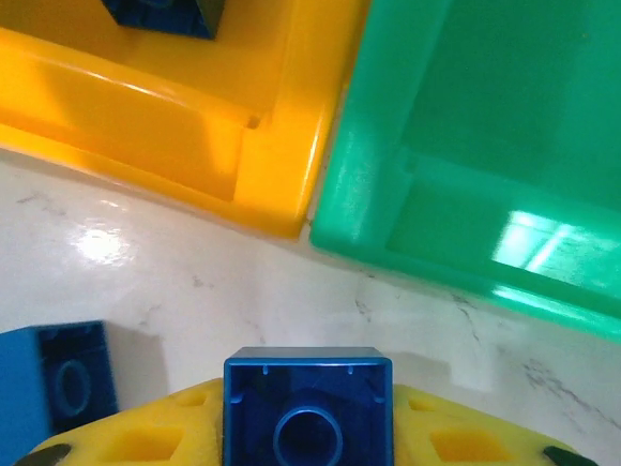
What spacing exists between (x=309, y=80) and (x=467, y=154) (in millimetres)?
72

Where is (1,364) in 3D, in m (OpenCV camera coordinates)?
(-0.066, 0.028, 0.088)

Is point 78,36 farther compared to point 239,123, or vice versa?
point 78,36

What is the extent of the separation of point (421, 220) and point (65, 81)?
0.247ft

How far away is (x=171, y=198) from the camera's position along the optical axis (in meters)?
0.095

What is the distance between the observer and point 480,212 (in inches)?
3.02

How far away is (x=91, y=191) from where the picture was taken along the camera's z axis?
127 millimetres

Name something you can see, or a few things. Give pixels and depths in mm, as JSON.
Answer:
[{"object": "blue brick", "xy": [306, 405], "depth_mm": 78}]

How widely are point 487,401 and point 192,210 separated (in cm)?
10.0

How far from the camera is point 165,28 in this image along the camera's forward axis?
127 millimetres

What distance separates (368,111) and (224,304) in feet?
0.243

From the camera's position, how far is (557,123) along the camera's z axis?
0.125 m

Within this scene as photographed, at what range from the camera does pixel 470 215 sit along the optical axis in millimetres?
78

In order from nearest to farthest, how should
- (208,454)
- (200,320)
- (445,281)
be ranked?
(208,454), (445,281), (200,320)

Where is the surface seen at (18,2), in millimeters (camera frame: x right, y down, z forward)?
(-90, -71, 129)

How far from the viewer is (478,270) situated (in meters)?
0.085

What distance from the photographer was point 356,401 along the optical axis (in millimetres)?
84

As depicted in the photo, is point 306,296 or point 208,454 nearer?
point 208,454
